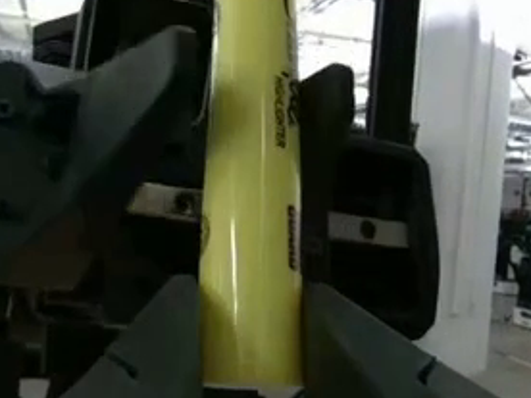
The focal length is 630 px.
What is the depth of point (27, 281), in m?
0.142
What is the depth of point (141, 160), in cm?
11.2
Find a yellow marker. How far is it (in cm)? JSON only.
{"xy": [249, 235], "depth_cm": 10.5}
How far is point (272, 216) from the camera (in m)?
0.107
